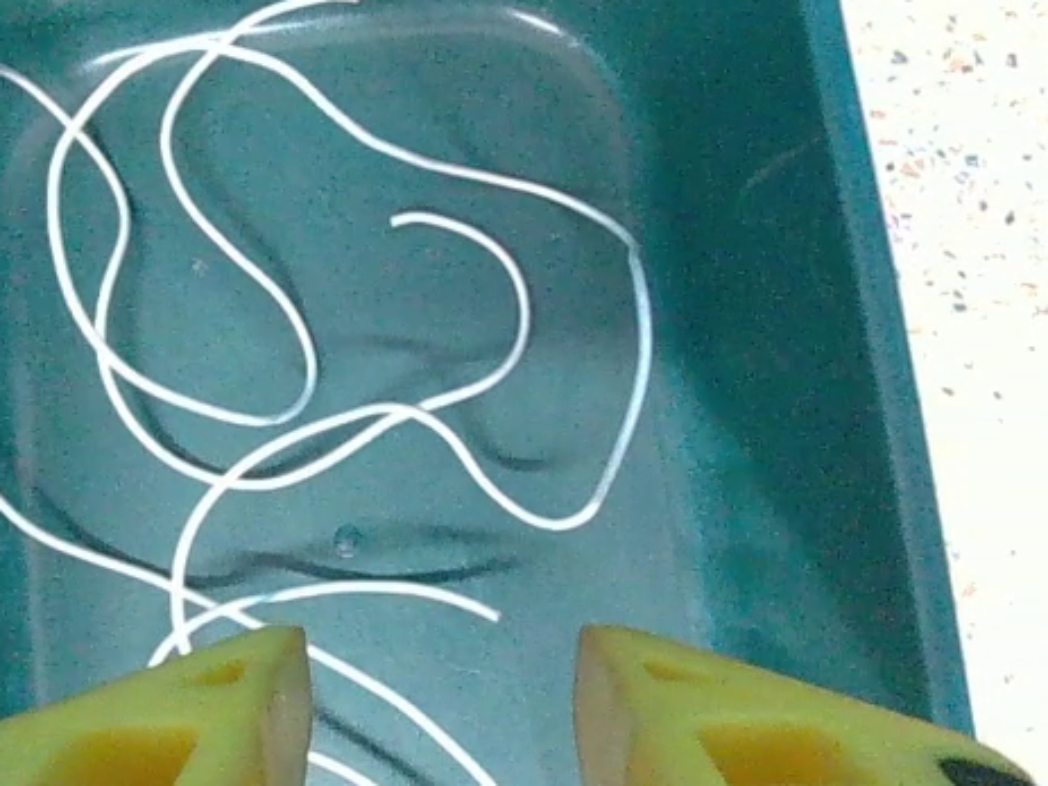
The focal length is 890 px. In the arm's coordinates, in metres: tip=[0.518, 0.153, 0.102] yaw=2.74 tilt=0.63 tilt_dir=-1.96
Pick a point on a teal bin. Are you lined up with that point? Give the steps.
Teal bin: pixel (598, 14)
Spot straight below the gripper: (445, 589)
Error right in the picture ≈ 0.030 m
Error up in the picture ≈ 0.106 m
Picture right, in the arm's axes = (cos(yaw), sin(yaw)) = (cos(2.74), sin(2.74)) = (-0.920, 0.391)
Picture up, in the arm's axes = (-sin(yaw), cos(yaw)) = (-0.391, -0.920)
Move = error right × picture right + error up × picture up = 0.030 × (-0.920, 0.391) + 0.106 × (-0.391, -0.920) = (-0.069, -0.086) m
New position = tip + move = (0.518, 0.153) + (-0.069, -0.086) = (0.449, 0.067) m
Distance to move = √((-0.069)² + (-0.086)²) = 0.110 m
Lined up (within 0.02 m)? 0.110 ≥ 0.02, so no
